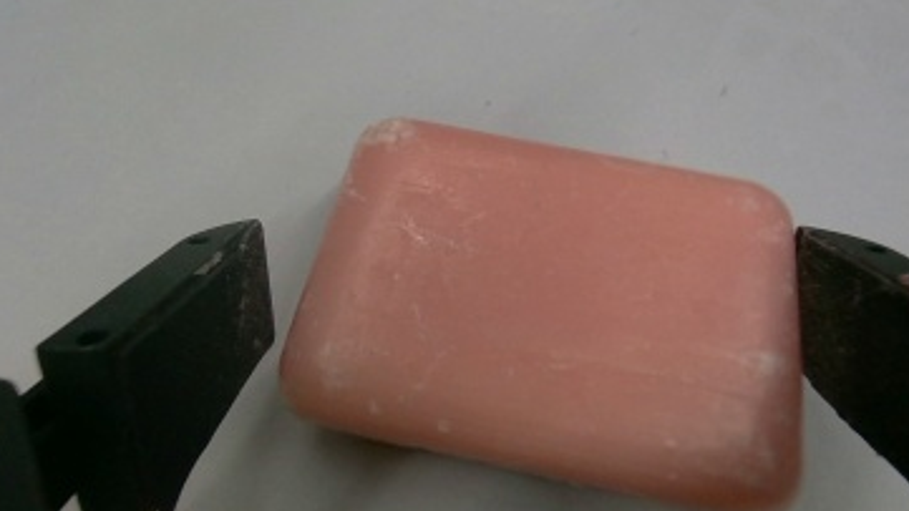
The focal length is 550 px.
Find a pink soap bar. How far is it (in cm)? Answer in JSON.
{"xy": [545, 331], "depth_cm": 8.6}
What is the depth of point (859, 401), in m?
0.076
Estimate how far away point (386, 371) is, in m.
0.083
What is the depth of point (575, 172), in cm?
9.7
